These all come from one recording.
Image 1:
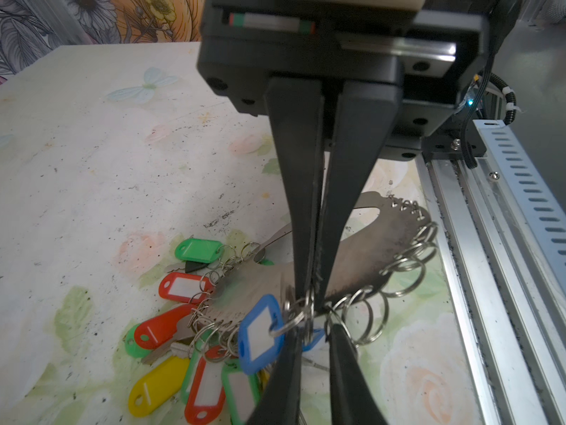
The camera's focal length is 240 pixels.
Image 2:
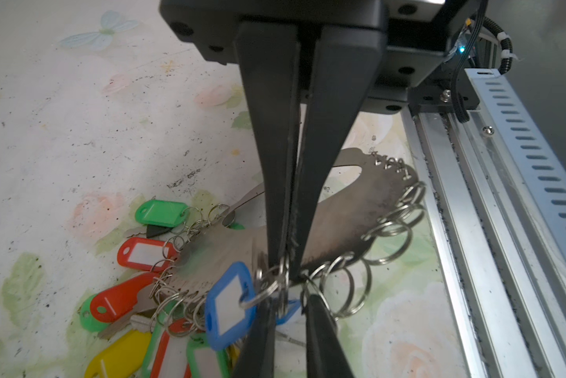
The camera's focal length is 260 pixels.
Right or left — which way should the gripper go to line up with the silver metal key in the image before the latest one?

left

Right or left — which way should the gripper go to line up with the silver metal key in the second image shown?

left

